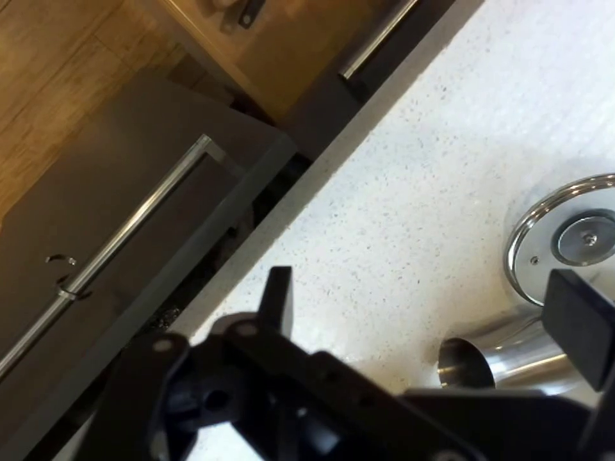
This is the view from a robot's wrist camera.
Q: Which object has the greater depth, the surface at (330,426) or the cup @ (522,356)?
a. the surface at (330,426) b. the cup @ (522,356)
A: b
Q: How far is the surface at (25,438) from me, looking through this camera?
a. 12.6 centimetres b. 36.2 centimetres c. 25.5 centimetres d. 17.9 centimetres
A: b
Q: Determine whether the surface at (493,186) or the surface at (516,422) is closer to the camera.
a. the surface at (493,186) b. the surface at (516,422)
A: b
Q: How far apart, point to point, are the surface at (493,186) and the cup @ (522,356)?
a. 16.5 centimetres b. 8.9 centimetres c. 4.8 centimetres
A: a
